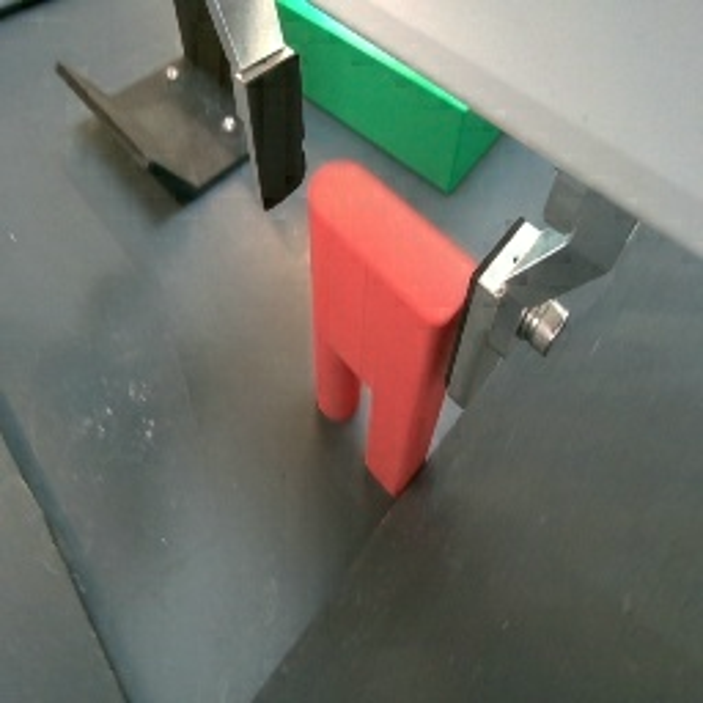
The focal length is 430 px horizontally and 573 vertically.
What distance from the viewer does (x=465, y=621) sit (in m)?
0.127

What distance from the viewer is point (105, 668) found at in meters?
0.159

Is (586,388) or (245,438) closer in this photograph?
(586,388)

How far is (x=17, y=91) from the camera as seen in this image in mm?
350

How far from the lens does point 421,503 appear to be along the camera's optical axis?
181mm

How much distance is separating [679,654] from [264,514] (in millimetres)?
153

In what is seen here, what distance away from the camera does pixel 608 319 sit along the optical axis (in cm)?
19.6

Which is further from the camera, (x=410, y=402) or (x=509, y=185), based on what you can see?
(x=509, y=185)

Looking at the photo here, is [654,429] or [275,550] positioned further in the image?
[275,550]

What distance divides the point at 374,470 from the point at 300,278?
105 mm

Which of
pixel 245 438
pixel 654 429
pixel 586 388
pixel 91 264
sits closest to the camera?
pixel 654 429

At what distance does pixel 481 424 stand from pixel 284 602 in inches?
4.17

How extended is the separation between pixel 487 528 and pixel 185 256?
0.214 m

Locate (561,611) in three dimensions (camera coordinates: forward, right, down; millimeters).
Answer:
(113, 58, 52)

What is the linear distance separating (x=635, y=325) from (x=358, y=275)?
12.7cm

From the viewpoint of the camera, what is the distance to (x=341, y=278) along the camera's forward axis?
0.147 m

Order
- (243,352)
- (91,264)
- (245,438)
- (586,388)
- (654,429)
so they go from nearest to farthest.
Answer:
(654,429) → (586,388) → (245,438) → (243,352) → (91,264)

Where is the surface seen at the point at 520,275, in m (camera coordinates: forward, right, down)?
(0.108, 0.045, -0.014)

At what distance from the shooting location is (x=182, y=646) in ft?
0.572

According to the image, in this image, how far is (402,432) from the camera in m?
0.165

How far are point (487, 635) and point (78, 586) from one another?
0.169m

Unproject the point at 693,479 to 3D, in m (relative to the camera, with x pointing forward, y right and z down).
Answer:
(0.117, 0.097, 0.027)

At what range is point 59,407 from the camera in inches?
8.71
